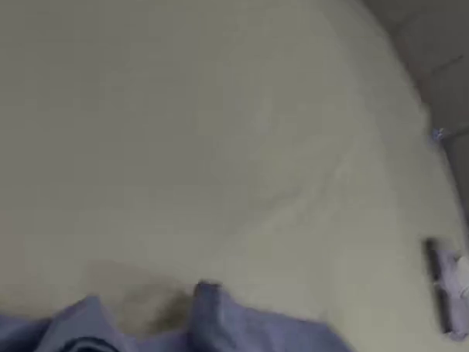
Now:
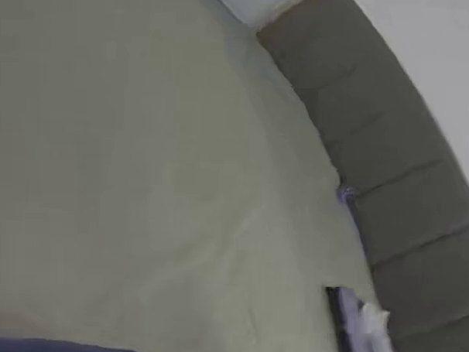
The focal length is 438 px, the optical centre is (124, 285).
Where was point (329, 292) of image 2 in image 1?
[427, 244]
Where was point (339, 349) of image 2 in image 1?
[437, 307]
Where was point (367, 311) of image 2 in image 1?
[463, 265]
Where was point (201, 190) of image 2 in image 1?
[295, 132]
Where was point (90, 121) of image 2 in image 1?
[172, 57]
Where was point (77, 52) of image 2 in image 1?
out of view
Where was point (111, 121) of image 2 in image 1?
[193, 57]
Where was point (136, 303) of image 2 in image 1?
[234, 261]
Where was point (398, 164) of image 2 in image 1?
out of view
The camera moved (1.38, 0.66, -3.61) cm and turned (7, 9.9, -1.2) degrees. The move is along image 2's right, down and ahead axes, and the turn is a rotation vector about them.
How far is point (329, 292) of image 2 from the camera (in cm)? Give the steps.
Same point in image 1: (427, 244)
Lens distortion: too large to triangulate
Depth by eye ≈ 66.1 cm
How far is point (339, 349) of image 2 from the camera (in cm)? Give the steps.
Same point in image 1: (437, 307)
Lens distortion: too large to triangulate
Depth by eye ≈ 62.5 cm
